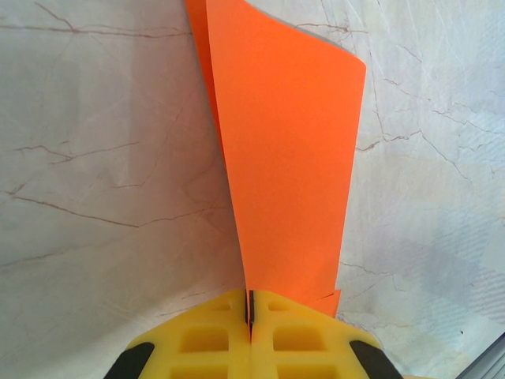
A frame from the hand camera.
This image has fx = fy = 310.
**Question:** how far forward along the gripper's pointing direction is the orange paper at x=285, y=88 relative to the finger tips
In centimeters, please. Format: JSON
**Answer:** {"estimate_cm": 4.4}

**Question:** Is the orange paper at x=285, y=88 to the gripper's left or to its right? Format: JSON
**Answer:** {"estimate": "right"}

